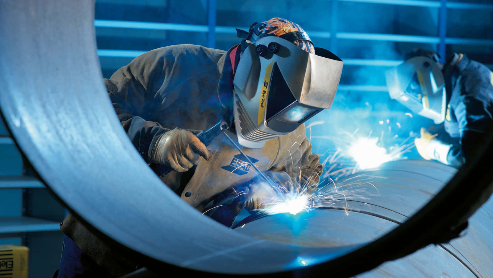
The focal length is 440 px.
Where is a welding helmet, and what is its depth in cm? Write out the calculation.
Location: (280, 82)
Edges: (249, 146), (304, 31)
Size in pixels = sqrt((304 - 249)^2 + (146 - 31)^2) = 127 px
True size ≈ 32.6 cm
Distance = focal length * true size / size in pixels = 440 * 32.6 / 127 = 112.9 cm
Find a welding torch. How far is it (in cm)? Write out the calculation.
Location: (202, 137)
Edges: (154, 172), (226, 122)
Size in pixels = sqrt((226 - 154)^2 + (172 - 122)^2) = 88 px
True size ≈ 23.3 cm
Distance = focal length * true size / size in pixels = 440 * 23.3 / 88 = 116.5 cm
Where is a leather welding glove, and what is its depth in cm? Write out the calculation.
Location: (179, 150)
Edges: (154, 149), (211, 153)
Size in pixels = sqrt((211 - 154)^2 + (153 - 149)^2) = 57 px
True size ≈ 14.6 cm
Distance = focal length * true size / size in pixels = 440 * 14.6 / 57 = 112.7 cm
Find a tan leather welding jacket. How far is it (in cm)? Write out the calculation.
Location: (191, 107)
Edges: (60, 226), (303, 126)
Size in pixels = sqrt((303 - 60)^2 + (226 - 126)^2) = 263 px
True size ≈ 74.1 cm
Distance = focal length * true size / size in pixels = 440 * 74.1 / 263 = 124.0 cm
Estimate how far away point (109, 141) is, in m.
0.73
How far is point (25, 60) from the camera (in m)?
0.68
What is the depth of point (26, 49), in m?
0.68
